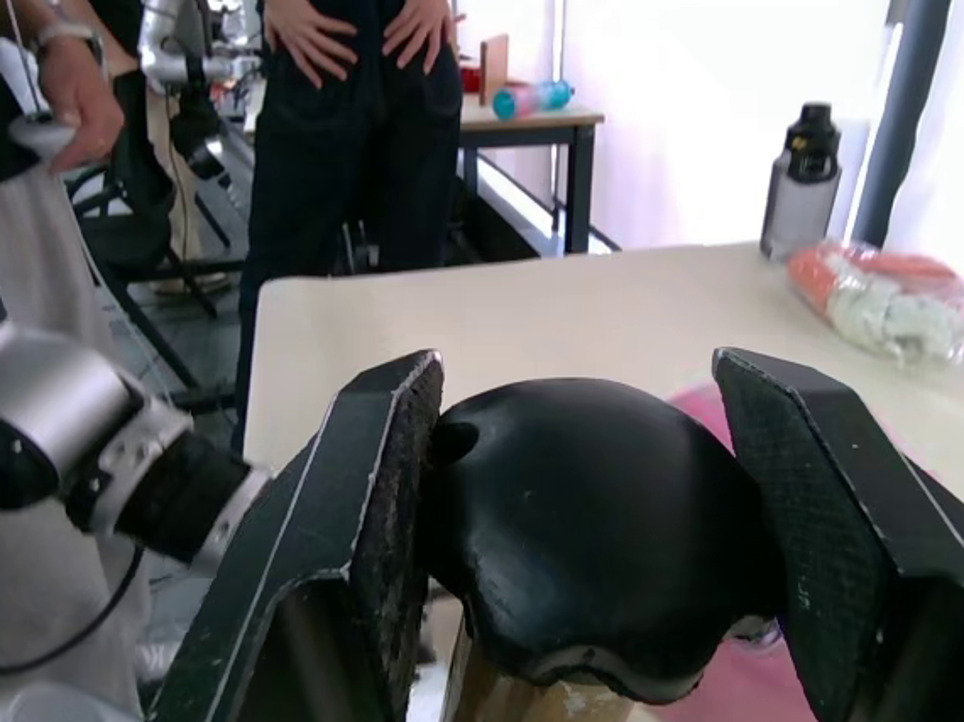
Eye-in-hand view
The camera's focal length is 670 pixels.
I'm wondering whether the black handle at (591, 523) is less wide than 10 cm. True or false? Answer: True
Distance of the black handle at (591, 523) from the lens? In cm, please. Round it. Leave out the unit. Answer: 7
